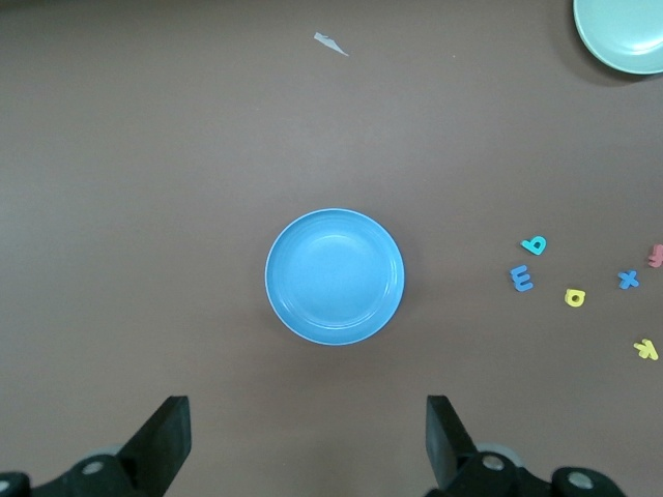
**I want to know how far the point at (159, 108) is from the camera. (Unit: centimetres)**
About 57.5 cm

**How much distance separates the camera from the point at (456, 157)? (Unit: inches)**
About 22.6 in

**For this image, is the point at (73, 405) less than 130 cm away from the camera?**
Yes

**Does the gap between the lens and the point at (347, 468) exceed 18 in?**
Yes

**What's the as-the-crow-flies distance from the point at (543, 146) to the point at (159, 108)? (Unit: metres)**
About 0.553 m

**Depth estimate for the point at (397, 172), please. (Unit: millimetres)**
About 577 mm

